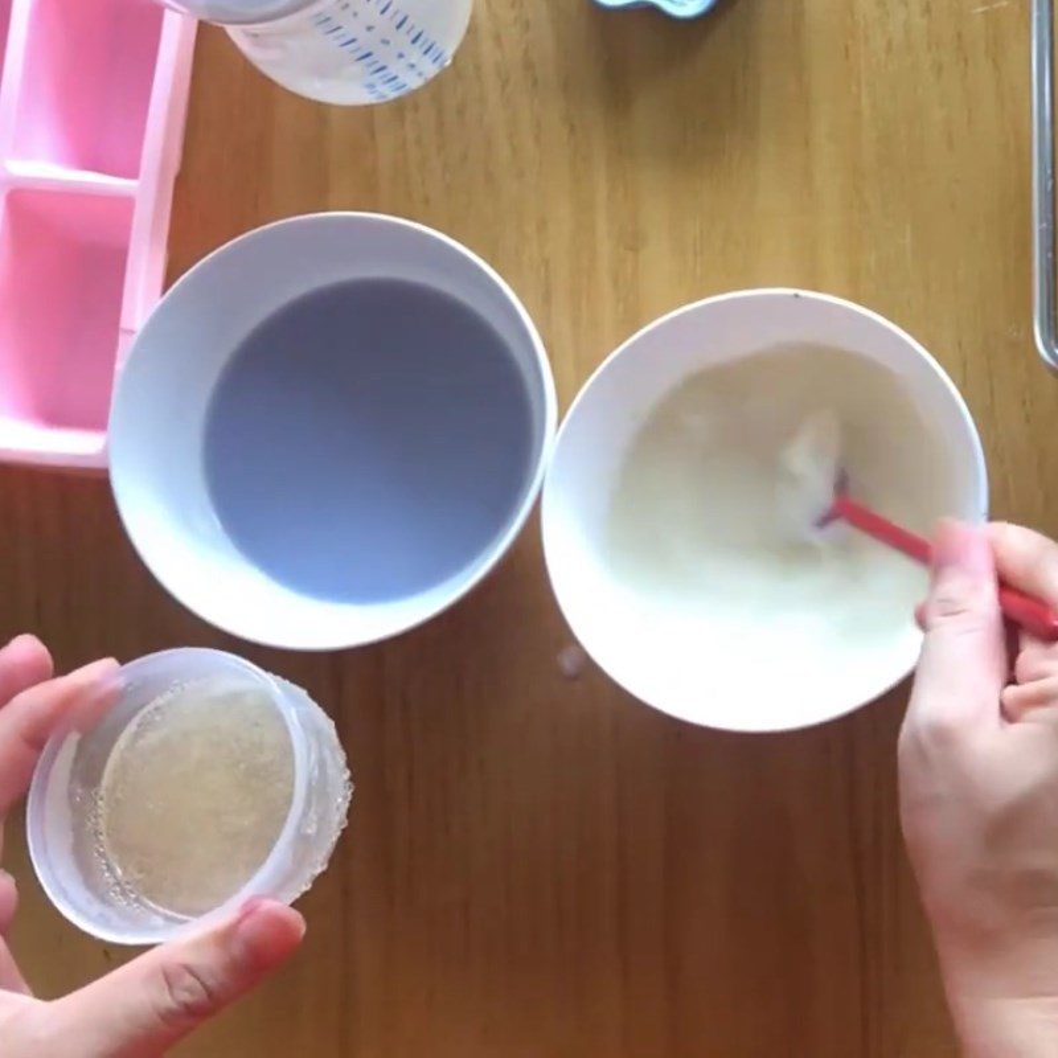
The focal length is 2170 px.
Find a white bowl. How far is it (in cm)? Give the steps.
Location: (193, 380)
Opposite edges: (177, 598), (407, 221)
Size in pixels = sqrt((407 - 177)^2 + (598 - 221)^2) = 442 px
Physical size ≈ 13.0 cm
Depth = focal length * physical size / size in pixels = 2170 * 13.0 / 442 = 63.8 cm
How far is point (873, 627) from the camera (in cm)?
62.3
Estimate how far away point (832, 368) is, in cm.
63.1
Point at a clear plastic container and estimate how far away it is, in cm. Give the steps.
Location: (82, 788)
Opposite edges: (32, 857), (339, 743)
Size in pixels = sqrt((339 - 32)^2 + (857 - 743)^2) = 327 px
Physical size ≈ 9.1 cm
Depth = focal length * physical size / size in pixels = 2170 * 9.1 / 327 = 60.4 cm
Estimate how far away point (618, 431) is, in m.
0.630
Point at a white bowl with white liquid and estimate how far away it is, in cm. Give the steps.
Location: (725, 591)
Opposite edges: (650, 702), (856, 306)
Size in pixels = sqrt((856 - 650)^2 + (702 - 306)^2) = 446 px
Physical size ≈ 12.9 cm
Depth = focal length * physical size / size in pixels = 2170 * 12.9 / 446 = 62.8 cm
